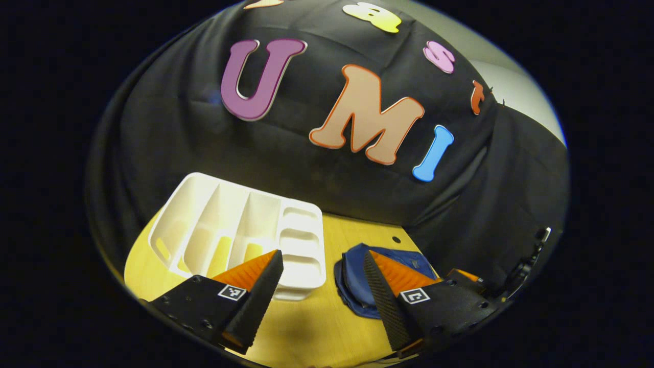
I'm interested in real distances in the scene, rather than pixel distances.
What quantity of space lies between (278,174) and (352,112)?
0.348 meters

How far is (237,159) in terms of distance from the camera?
527mm

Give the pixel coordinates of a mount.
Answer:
(522, 271)

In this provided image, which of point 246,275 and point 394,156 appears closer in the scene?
point 246,275

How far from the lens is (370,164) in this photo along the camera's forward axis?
56.8 cm

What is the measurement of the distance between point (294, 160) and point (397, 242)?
1.973 ft

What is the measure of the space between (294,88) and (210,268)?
593 mm

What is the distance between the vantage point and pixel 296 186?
0.600 m

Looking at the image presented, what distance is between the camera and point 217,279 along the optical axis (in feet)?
0.239

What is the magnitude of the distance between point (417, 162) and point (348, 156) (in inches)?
11.46

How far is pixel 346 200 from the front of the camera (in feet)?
2.115

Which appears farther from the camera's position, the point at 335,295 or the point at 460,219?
the point at 460,219

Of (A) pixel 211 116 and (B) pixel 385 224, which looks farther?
(B) pixel 385 224

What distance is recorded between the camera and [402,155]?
0.554 metres

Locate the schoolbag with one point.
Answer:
(352, 286)

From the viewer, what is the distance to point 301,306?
28.8 cm

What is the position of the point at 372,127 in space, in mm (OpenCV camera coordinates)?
(145, -217, 482)

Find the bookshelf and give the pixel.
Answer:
(240, 240)

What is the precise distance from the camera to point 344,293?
338 millimetres

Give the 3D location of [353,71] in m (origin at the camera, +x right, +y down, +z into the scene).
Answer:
(0.076, -0.380, 0.361)
